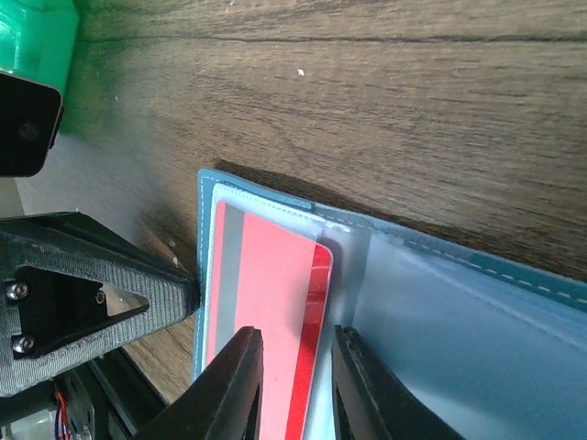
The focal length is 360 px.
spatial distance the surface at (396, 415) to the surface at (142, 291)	4.4 inches
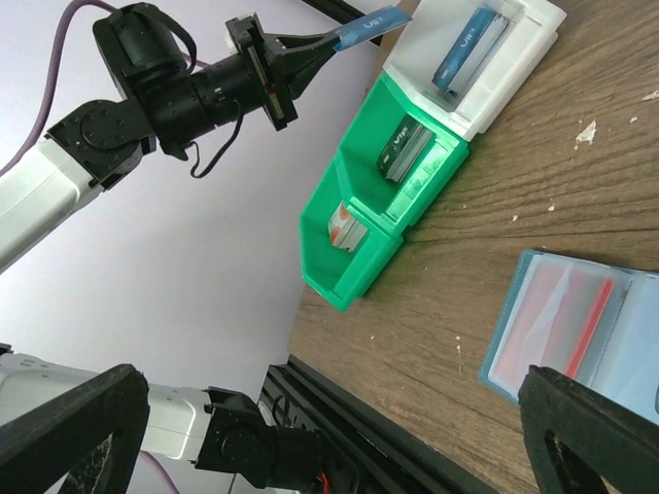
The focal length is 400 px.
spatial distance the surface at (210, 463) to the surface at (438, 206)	13.8 inches
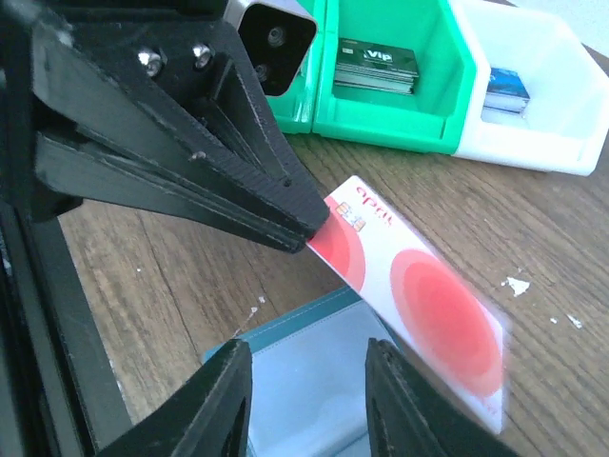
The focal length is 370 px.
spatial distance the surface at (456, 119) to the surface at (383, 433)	10.8 inches
